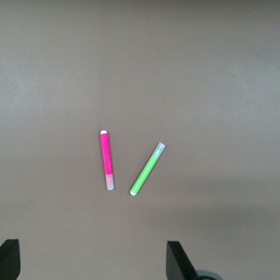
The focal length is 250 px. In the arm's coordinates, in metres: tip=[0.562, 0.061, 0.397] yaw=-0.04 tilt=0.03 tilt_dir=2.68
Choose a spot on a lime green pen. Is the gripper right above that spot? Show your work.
Lime green pen: pixel (148, 169)
Going straight down, the gripper lands at: (111, 165)
Offset right in the image ~ 0.081 m
Offset up in the image ~ -0.011 m
Image right, in the arm's axes = (cos(yaw), sin(yaw)) = (cos(-0.04), sin(-0.04)) = (0.999, -0.040)
Image up, in the arm's axes = (-sin(yaw), cos(yaw)) = (0.040, 0.999)
Move = offset right * image right + offset up * image up = 0.081 * (0.999, -0.040) + (-0.011) * (0.040, 0.999) = (0.080, -0.014) m
Goal = tip + move = (0.562, 0.061) + (0.080, -0.014) = (0.642, 0.047) m
Distance to move = sqrt(0.080**2 + (-0.014)**2) = 0.081 m
Lined up (within 0.02 m)? 0.081 >= 0.02, so no
